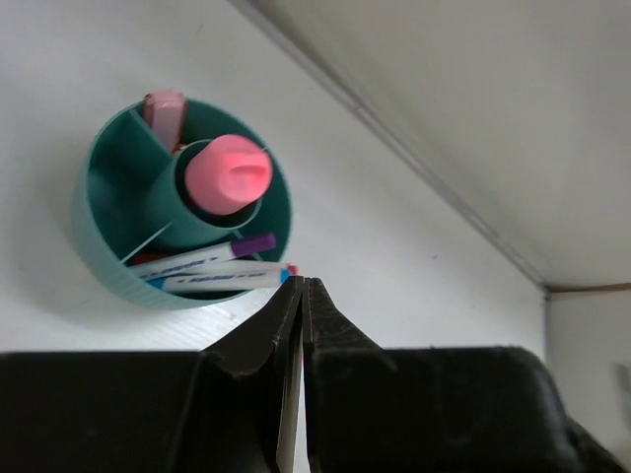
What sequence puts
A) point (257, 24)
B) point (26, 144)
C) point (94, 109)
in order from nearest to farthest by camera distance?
point (26, 144) → point (94, 109) → point (257, 24)

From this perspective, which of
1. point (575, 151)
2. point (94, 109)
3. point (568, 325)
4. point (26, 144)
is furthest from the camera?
point (568, 325)

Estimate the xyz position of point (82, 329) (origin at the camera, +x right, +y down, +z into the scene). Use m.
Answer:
(-0.175, 0.065, 0.283)

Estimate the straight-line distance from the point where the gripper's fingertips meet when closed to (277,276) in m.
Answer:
0.12

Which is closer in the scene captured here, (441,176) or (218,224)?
(218,224)

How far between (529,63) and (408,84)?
0.15 m

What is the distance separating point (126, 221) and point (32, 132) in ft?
0.32

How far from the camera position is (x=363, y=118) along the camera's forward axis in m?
0.57

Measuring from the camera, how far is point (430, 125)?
58.0 cm

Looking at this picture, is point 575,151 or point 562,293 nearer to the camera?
point 575,151

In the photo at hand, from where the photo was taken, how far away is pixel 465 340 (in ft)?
1.94

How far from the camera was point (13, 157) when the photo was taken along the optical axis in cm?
28.2

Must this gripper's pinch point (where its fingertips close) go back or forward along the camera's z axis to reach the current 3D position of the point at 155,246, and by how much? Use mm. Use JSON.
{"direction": "forward", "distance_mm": 128}

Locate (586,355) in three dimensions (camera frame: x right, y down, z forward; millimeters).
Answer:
(537, 227, 764)

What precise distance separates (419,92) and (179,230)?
1.373ft

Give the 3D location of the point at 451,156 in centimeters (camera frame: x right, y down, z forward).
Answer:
(21.3, -13.8, 61.8)

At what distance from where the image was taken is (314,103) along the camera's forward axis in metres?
0.50

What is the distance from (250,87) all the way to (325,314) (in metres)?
0.40

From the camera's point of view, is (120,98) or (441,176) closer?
(120,98)

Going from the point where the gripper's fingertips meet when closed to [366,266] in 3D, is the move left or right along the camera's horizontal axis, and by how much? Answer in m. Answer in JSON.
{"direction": "right", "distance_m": 0.067}

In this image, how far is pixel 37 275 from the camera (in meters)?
0.27

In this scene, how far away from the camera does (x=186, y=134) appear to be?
30.6 cm

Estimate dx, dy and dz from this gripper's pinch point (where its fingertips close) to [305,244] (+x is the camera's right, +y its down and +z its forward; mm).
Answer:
(-9, -13, 286)

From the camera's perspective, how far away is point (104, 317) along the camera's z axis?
29.4 centimetres

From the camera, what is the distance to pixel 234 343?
3.25 inches

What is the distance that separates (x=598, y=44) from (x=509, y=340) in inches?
18.50

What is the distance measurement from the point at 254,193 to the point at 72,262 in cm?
16.6
